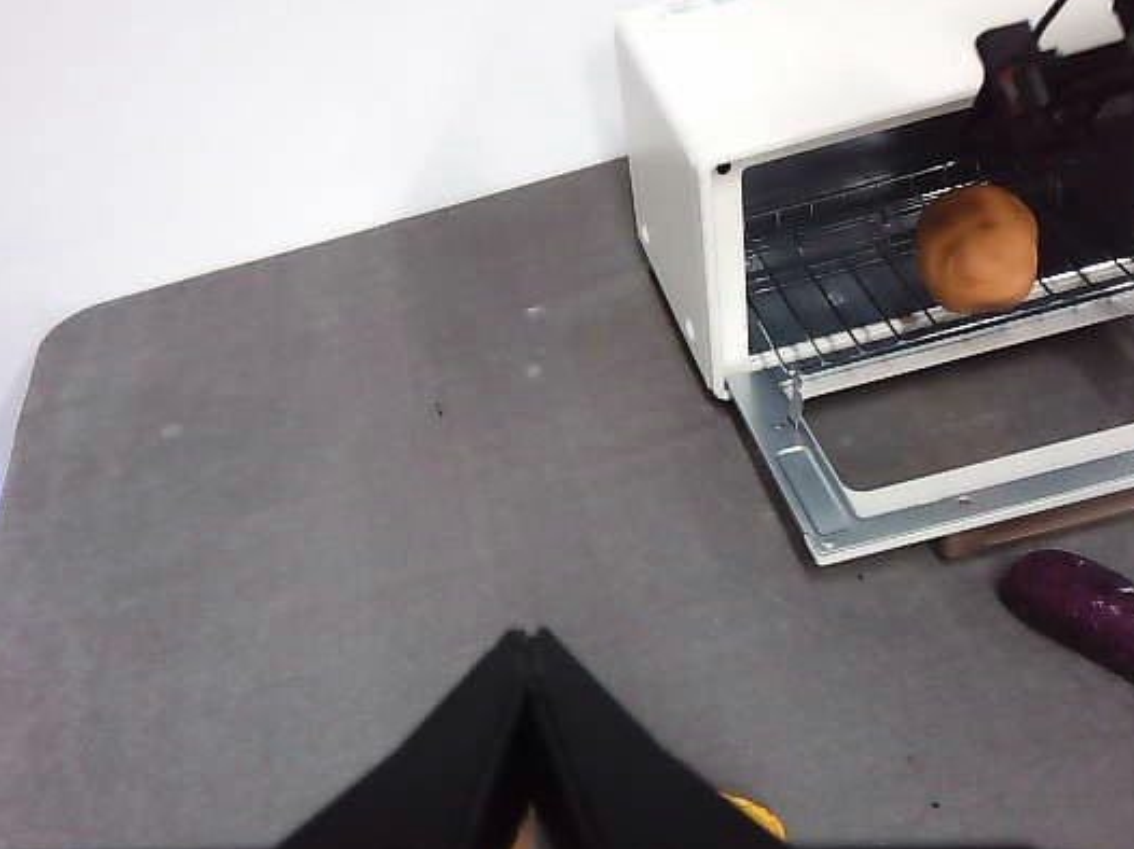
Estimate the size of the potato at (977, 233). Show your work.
Real size ≈ 7.5 cm
Opposite edges: (977, 184), (977, 313)
Size in pixels = 313 - 184 = 129 px
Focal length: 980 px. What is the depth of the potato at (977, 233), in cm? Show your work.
Depth = focal length · real size / size in pixels = 980 · 7.5 / 129 = 57.0 cm
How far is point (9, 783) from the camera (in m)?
0.57
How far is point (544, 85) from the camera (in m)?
0.85
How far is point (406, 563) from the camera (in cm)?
62.5
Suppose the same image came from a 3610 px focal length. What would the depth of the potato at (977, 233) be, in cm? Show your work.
Depth = focal length · real size / size in pixels = 3610 · 7.5 / 129 = 209.9 cm
